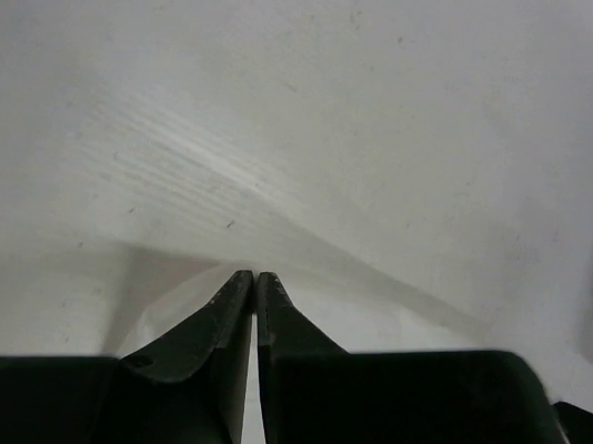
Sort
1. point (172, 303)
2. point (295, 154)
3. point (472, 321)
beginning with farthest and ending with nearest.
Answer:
point (472, 321)
point (295, 154)
point (172, 303)

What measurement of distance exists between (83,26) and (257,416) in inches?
9.27

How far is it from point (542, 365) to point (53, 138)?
0.535 metres

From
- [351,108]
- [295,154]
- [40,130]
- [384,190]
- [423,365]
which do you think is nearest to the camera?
[423,365]

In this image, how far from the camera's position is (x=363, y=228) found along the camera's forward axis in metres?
0.303

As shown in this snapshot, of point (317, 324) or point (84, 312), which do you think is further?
point (317, 324)

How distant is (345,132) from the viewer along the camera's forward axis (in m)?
0.283

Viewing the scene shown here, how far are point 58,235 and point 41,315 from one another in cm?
3.8

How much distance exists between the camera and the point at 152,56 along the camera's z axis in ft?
0.674

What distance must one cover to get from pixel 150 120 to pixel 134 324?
4.07 inches

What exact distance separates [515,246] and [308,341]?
401 mm

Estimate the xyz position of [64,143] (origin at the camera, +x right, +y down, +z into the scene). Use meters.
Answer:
(-0.103, -0.035, 0.187)

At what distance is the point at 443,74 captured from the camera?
0.332 meters

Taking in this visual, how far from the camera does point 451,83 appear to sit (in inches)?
13.35

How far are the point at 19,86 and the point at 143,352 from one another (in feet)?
0.498

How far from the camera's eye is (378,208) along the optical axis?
30.9 centimetres

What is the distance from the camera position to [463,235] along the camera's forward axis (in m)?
0.375

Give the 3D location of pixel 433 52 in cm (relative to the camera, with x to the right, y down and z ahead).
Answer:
(9.9, -12.2, 32.2)

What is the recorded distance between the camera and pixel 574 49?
0.443 meters

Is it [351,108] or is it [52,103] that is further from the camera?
[351,108]

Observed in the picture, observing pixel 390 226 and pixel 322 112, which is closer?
pixel 322 112

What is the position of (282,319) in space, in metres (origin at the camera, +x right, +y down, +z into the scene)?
(-0.003, 0.022, 0.099)

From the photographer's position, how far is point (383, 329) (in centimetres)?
33.0
